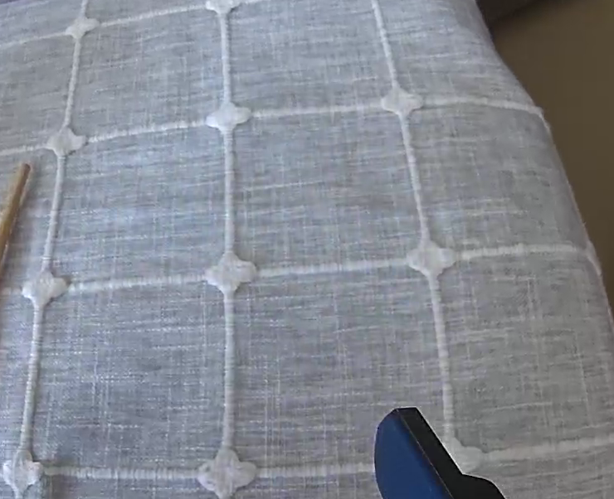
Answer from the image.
Tell me which of the spot at pixel (x=547, y=443) and the spot at pixel (x=249, y=101) is more distant from the lens.
Answer:
spot at pixel (x=249, y=101)
Kindly provide the distance between the spot at pixel (x=97, y=36) and the spot at pixel (x=428, y=156). Answer in centimetres.
Answer:
16.8
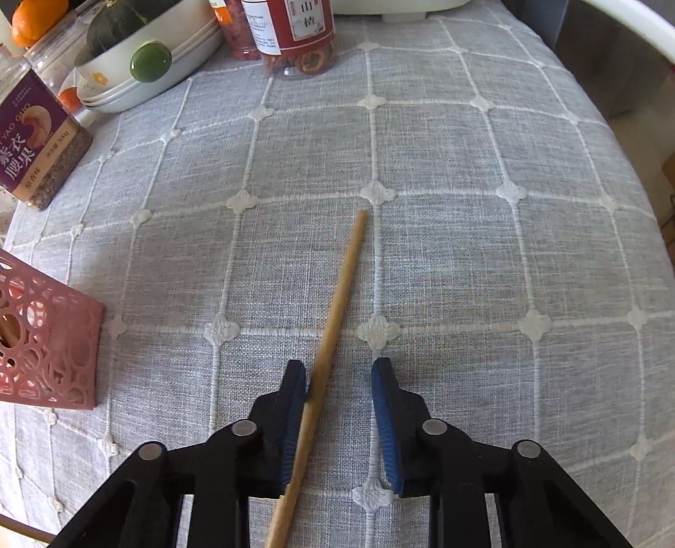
Tell me which of the spot at pixel (x=563, y=377) and the spot at pixel (x=221, y=91) is more distant from the lens.
Answer:
spot at pixel (x=221, y=91)
Kindly provide the distance between the spot at pixel (x=445, y=535) and the spot at pixel (x=174, y=259). Answer in centimetres.
Answer:
17.0
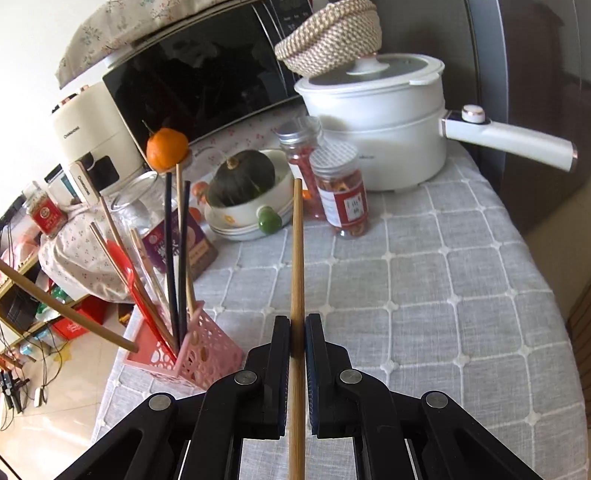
Tell me which of the spot at pixel (x=361, y=133) and the spot at pixel (x=120, y=171) is more distant from the lens.
Answer:
spot at pixel (x=120, y=171)
Kindly provide the distance between the spot at pixel (x=304, y=222) and the spot at pixel (x=188, y=412). Answer in centimetres.
Answer:
37.0
